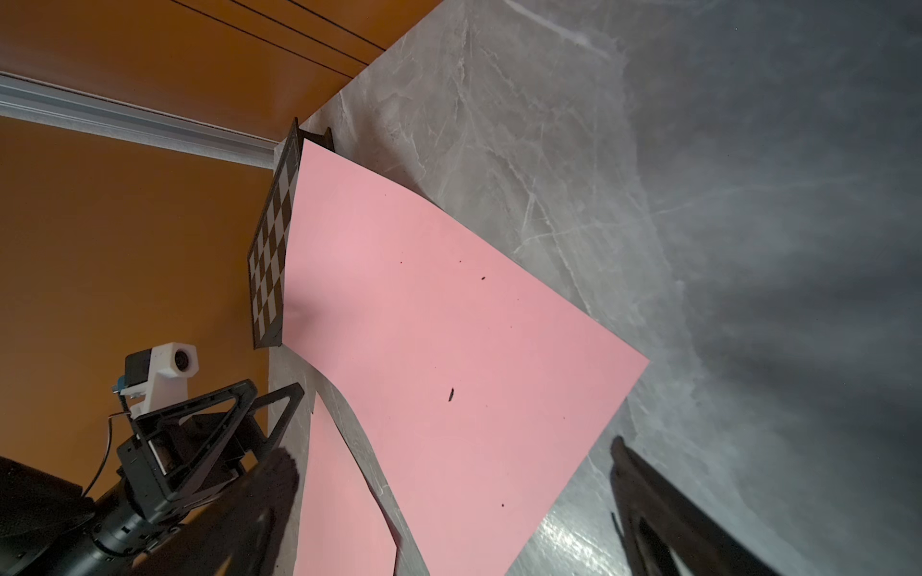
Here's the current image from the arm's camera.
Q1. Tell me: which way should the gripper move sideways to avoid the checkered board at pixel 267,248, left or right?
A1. right

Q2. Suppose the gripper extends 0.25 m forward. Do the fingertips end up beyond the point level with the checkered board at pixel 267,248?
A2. no

